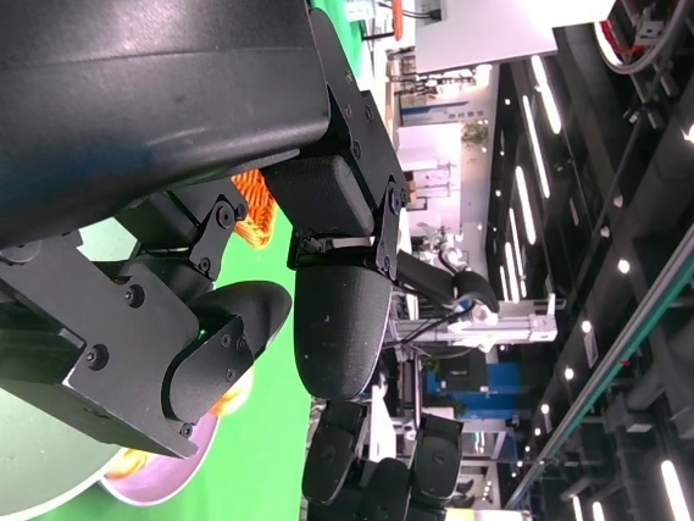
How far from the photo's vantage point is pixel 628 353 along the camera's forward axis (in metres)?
4.75

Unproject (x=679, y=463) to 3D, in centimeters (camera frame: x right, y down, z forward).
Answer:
(309.5, 188.2, 441.6)

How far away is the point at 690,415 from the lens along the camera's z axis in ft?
13.22

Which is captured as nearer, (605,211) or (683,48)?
(683,48)

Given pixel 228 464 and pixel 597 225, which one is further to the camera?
pixel 597 225

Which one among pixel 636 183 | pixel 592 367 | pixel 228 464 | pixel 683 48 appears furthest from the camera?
pixel 592 367

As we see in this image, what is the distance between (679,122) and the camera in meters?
3.86

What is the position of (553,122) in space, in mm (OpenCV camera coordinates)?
(2433, -1628, 5643)

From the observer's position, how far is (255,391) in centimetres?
58.8

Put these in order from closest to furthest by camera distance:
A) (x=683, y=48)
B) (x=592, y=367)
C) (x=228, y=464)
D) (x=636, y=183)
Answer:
(x=228, y=464), (x=683, y=48), (x=636, y=183), (x=592, y=367)

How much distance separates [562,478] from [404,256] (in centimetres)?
527.6

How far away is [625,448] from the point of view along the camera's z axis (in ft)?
17.47

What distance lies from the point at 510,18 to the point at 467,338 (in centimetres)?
183.2

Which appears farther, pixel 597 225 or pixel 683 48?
pixel 597 225

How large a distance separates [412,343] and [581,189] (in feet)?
12.84

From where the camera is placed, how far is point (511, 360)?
6169 mm

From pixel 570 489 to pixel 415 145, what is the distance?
460.3cm

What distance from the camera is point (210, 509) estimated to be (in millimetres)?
464

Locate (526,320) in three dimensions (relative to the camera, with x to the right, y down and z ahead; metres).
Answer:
(0.985, 0.328, 2.632)

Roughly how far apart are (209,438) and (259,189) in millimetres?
227

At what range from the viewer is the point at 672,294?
3993 millimetres

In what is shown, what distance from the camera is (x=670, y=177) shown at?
4003 mm

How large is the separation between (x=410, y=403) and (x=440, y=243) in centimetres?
140.0
